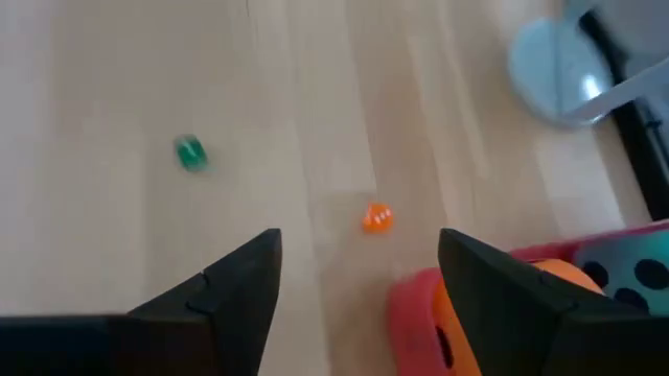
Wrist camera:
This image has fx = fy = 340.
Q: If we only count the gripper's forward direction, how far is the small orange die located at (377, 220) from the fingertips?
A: 0.096 meters
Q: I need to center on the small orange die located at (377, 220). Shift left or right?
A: right
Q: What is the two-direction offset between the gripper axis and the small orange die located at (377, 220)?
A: right by 0.017 meters and down by 0.039 meters
